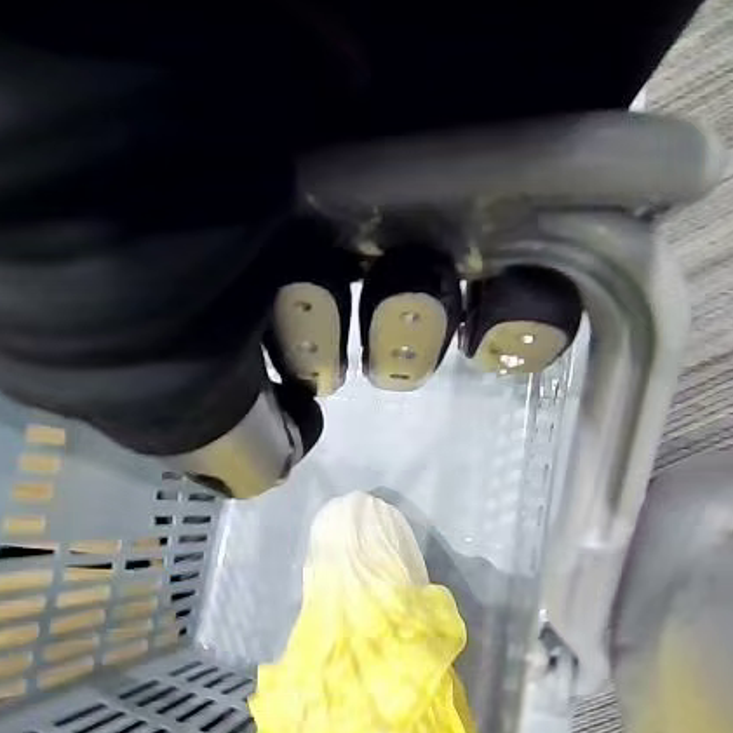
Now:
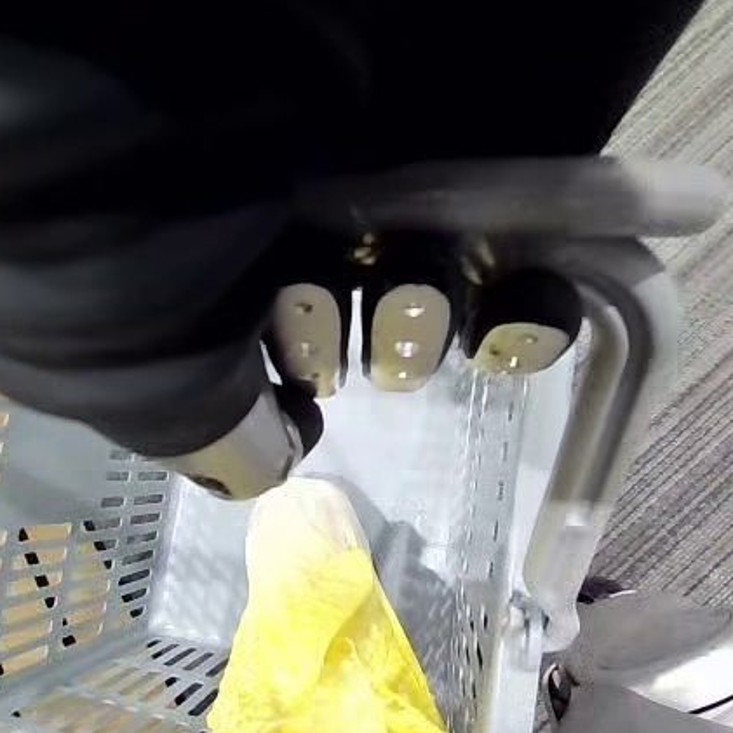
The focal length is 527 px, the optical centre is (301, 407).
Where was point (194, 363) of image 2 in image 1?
on the gripper
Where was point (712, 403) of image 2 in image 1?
out of view
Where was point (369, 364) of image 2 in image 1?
on the gripper
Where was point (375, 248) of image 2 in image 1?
on the gripper
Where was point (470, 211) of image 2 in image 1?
on the gripper
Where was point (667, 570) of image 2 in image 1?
hidden
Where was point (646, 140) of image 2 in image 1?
out of view
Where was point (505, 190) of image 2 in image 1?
on the gripper
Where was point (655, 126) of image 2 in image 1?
out of view
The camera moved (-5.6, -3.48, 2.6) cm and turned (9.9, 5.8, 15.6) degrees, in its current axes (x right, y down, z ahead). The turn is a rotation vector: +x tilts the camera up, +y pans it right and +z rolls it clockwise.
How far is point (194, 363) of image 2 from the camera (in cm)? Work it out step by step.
Match in image 1: it moves with the camera, so can't triangulate
Depth ≈ 6.1 cm
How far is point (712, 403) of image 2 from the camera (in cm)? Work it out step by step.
Match in image 1: out of view, so can't triangulate
Depth ≈ 52.4 cm
